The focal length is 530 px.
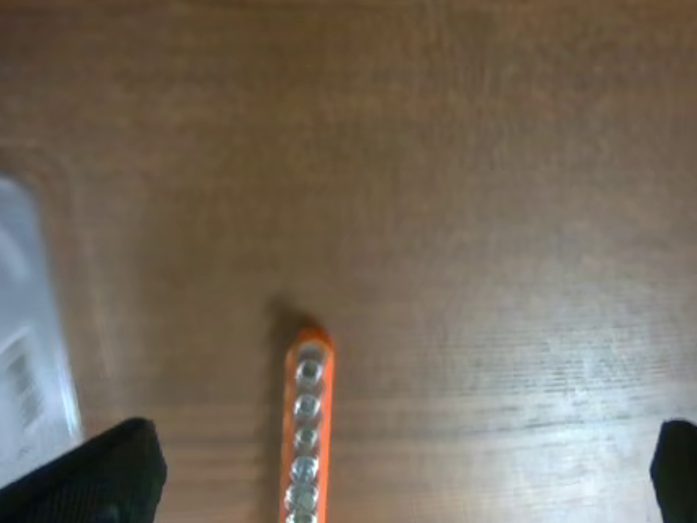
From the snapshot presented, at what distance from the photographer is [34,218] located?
180 millimetres

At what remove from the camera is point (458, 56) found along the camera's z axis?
0.162m

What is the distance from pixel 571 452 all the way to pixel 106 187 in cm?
20.1

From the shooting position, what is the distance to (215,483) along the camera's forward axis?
214 millimetres

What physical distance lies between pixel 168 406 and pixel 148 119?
0.104 metres

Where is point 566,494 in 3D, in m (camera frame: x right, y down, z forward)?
(0.093, 0.100, 0.218)

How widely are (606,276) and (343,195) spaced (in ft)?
0.331

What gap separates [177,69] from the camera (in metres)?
0.165

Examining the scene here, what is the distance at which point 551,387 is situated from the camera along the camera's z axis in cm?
20.1

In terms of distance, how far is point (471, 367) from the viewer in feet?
0.649

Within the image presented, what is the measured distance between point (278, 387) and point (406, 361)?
0.160 ft

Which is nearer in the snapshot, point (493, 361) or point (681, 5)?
point (681, 5)

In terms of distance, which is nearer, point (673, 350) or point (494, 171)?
point (494, 171)

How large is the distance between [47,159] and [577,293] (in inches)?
7.25

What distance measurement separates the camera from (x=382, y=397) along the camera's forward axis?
202mm

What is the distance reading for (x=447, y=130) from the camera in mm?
170

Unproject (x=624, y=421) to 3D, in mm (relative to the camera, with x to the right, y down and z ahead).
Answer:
(114, 66, 206)

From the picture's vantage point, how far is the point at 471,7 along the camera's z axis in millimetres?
158

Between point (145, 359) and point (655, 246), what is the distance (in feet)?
0.621

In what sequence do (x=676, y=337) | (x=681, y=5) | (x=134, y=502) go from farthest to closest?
(x=676, y=337) > (x=681, y=5) > (x=134, y=502)

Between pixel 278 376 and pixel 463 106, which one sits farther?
pixel 278 376

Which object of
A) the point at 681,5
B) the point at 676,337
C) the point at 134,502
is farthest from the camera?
the point at 676,337

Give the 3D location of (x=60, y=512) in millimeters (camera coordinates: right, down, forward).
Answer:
(-37, 33, 73)
